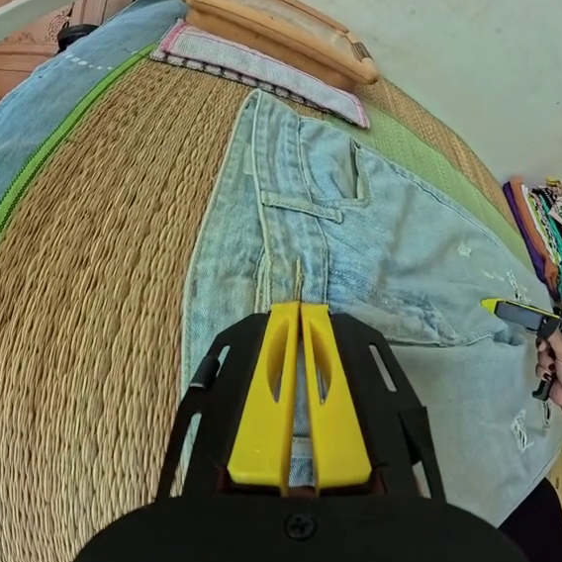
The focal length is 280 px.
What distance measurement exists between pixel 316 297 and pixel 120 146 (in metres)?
0.265

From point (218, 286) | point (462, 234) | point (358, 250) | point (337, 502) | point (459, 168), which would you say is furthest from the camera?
point (459, 168)

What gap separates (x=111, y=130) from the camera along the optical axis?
0.264 metres

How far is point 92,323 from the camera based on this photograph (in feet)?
0.611

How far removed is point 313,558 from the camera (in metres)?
0.035

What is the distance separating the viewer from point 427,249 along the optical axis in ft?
1.416

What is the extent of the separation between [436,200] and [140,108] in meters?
0.567

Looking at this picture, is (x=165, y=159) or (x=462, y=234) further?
(x=462, y=234)

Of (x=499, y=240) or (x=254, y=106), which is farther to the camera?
(x=499, y=240)

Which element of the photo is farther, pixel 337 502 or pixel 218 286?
pixel 218 286

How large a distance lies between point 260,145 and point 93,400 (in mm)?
321

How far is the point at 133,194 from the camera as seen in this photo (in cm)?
24.7

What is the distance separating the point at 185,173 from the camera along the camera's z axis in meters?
0.286

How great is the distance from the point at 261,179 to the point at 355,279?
156 millimetres

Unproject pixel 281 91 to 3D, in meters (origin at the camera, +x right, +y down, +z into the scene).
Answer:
(-0.004, -0.337, 0.439)

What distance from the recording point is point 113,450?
15.3cm

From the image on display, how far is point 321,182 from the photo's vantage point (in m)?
0.351

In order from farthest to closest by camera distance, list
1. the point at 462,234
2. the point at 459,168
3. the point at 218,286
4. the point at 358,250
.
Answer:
the point at 459,168 > the point at 462,234 > the point at 358,250 > the point at 218,286

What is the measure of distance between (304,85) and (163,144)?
314mm

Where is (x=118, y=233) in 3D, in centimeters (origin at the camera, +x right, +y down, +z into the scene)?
(-14.5, -4.6, 22.6)

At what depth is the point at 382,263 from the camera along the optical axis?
343 mm

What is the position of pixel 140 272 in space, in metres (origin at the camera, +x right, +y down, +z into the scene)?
(-0.119, -0.010, 0.221)

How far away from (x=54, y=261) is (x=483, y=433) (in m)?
0.585
